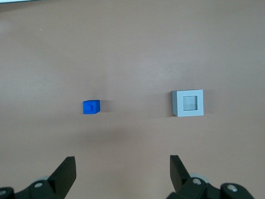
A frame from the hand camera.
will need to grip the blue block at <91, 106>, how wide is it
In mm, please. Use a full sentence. A gripper closing on the blue block at <91, 106> needs an opening of about 66 millimetres.
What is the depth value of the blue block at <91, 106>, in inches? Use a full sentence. From the viewpoint of this photo, the blue block at <91, 106> is 22.3 inches away.
